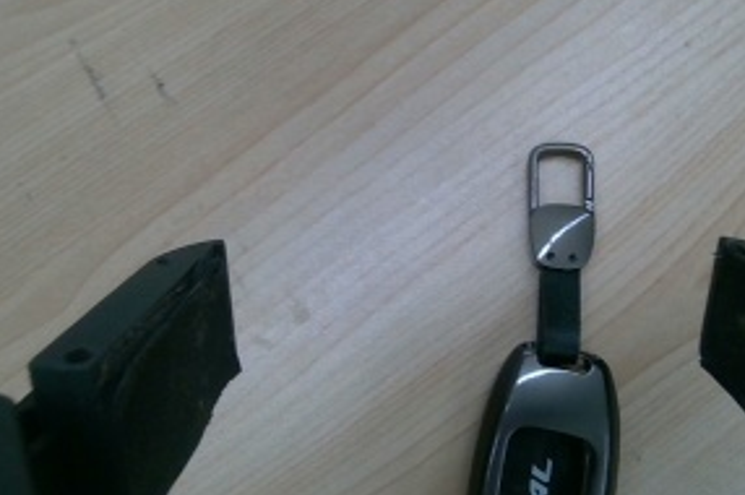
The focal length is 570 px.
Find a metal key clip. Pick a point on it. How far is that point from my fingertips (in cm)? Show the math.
Where the fingertips would meet: pixel (458, 267), depth ~ 11.2 cm
Metal key clip: pixel (561, 222), depth ~ 18.1 cm
Forward = object depth - fingertip depth = 18.1 - 11.2 = 6.9 cm
Right of the fingertips ~ 4.0 cm
Down from the fingertips ~ -1.0 cm
Distance = sqrt(forward**2 + right**2 + down**2) = sqrt(6.9**2 + 4.0**2 + (-1.0)**2) = 8.0 cm
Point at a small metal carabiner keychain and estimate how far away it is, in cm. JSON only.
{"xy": [545, 449], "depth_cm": 16.1}
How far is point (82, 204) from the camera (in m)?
0.204
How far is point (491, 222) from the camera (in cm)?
19.0
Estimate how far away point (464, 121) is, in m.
0.196
